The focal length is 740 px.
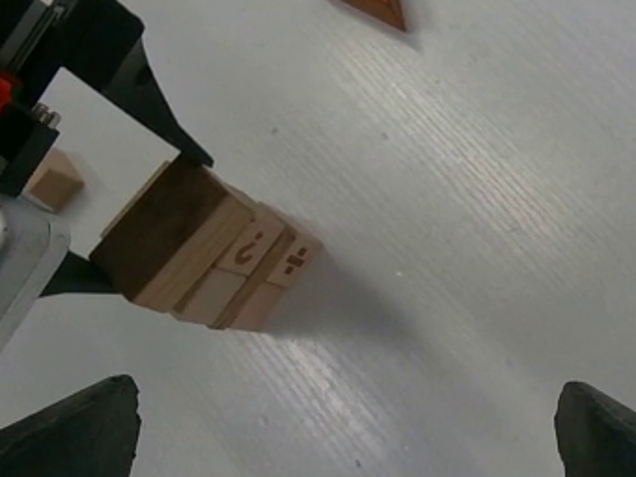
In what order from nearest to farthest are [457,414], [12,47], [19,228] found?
1. [19,228]
2. [12,47]
3. [457,414]

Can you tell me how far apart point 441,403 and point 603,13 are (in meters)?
0.205

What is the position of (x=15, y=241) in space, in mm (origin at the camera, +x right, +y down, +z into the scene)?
(-58, 1, 145)

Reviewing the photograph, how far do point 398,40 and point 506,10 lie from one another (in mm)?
57

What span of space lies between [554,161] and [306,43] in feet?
0.503

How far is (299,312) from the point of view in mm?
387

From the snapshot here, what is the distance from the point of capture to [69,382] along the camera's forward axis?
43.5 centimetres

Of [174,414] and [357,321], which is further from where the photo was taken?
[174,414]

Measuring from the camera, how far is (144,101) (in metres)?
0.249

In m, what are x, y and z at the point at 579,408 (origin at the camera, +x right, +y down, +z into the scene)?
(0.047, 0.031, 0.128)

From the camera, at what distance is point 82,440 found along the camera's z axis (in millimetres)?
123

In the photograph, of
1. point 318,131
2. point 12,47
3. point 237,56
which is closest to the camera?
point 12,47

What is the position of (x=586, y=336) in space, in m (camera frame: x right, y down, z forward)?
(0.124, 0.045, 0.328)

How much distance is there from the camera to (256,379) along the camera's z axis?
1.275 feet

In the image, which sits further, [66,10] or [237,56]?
[237,56]

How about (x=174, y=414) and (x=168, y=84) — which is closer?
(x=174, y=414)

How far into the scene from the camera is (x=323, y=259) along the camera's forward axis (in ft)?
1.270

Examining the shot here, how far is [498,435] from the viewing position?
1.098 ft

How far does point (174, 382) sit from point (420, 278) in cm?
15.0

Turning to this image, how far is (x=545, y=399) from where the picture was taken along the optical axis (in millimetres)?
330

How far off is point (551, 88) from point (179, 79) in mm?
213

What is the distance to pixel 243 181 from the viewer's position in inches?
16.33

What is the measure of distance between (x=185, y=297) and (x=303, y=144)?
0.406ft
